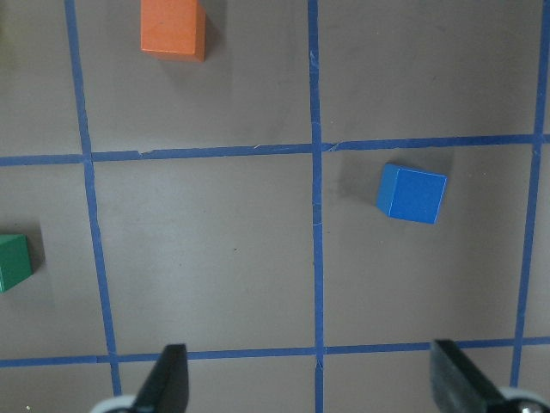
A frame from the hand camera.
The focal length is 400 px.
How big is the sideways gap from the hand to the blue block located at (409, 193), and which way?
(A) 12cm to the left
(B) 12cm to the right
(B)
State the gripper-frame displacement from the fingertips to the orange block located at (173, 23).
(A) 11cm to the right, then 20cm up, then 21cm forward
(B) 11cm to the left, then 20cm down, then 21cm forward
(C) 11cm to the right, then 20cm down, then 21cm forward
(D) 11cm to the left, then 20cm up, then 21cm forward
(D)
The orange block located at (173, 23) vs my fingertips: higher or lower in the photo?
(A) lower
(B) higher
(B)
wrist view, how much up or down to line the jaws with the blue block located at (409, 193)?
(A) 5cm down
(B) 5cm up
(B)
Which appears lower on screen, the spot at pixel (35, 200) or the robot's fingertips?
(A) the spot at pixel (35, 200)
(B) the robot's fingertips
(B)
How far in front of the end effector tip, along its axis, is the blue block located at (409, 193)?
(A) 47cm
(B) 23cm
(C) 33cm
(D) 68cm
(B)
